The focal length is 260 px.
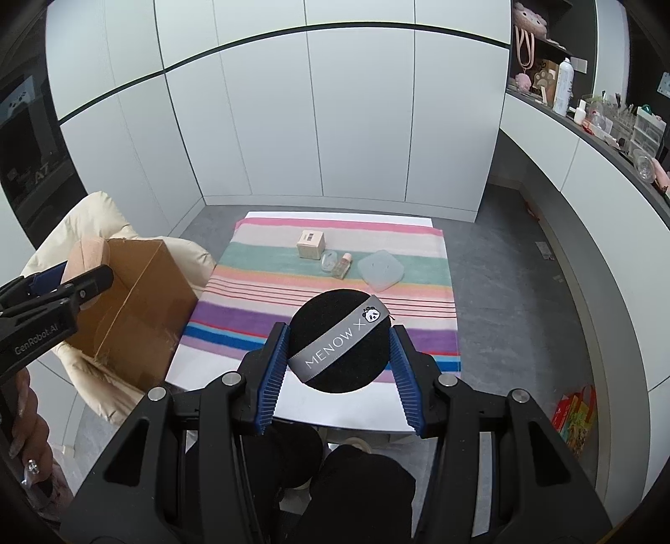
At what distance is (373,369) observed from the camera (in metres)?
0.11

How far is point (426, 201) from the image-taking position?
136.3 centimetres

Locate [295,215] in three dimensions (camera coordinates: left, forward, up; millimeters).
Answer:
(121, 732, 141)

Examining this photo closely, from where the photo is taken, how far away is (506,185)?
1677mm

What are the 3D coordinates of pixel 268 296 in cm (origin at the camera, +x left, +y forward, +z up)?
(14.7, 54.1, -6.8)

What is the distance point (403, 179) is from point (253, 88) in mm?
927

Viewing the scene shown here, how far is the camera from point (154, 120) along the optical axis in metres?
1.03

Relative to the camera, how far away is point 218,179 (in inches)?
59.70

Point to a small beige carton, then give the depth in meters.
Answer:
(311, 244), 0.580 meters

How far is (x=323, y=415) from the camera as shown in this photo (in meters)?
0.37

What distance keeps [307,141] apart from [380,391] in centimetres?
122.3

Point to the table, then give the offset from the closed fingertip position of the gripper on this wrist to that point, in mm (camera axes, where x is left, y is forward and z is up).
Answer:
(335, 404), offset (3, 253, -194)

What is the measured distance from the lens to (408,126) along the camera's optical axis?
107.3cm

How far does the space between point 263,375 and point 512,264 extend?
1.44 m

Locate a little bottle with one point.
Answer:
(342, 266)

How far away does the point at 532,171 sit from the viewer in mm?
1439

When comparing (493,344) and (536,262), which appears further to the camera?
(536,262)

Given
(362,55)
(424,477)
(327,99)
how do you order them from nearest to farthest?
(424,477) → (362,55) → (327,99)

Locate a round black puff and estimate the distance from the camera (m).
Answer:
(340,340), 0.114 m

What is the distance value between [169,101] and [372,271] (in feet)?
5.17

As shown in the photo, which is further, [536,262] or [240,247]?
[536,262]
